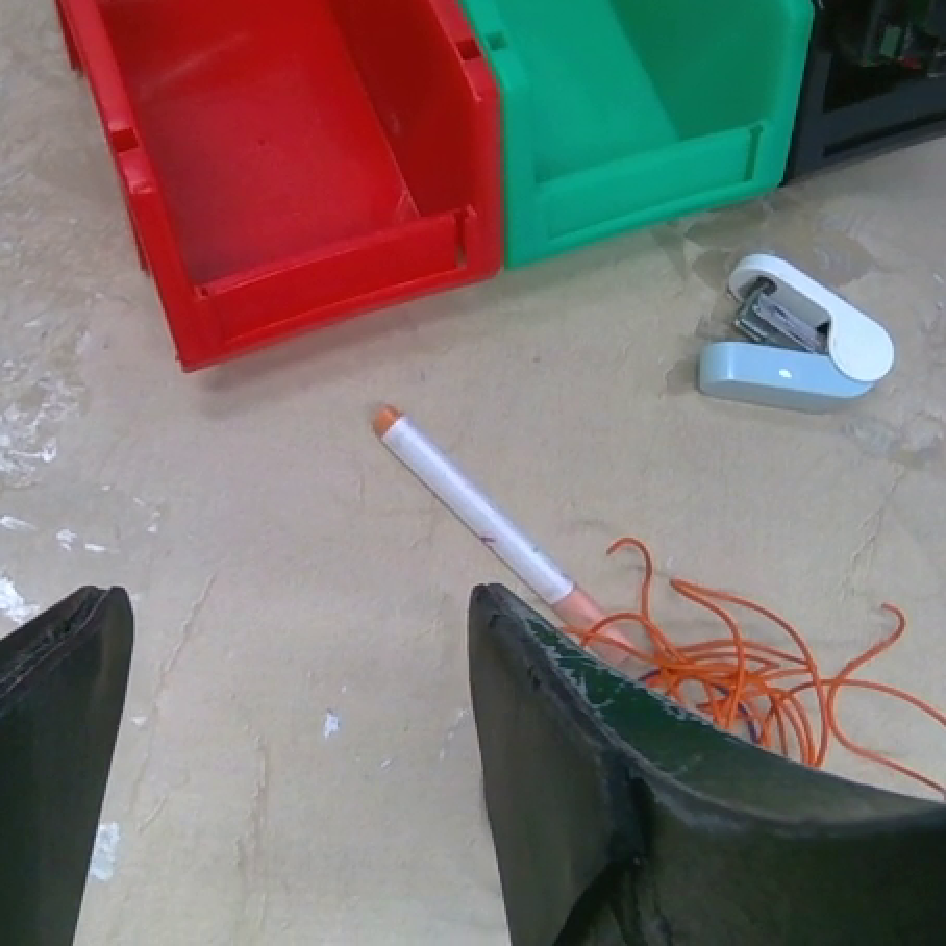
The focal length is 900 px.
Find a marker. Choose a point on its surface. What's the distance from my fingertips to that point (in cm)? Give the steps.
Where the fingertips would meet: pixel (295, 606), depth ≈ 14.8 cm
Marker: pixel (411, 446), depth ≈ 32.4 cm
Forward = object depth - fingertip depth = 32.4 - 14.8 = 17.6 cm
Right of the fingertips ≈ 3.3 cm
Down from the fingertips ≈ -2.8 cm
Distance = sqrt(forward^2 + right^2 + down^2) = sqrt(17.6^2 + 3.3^2 + (-2.8)^2) = 18.1 cm
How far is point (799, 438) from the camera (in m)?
0.353
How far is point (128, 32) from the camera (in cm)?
35.7
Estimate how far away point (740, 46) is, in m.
0.328
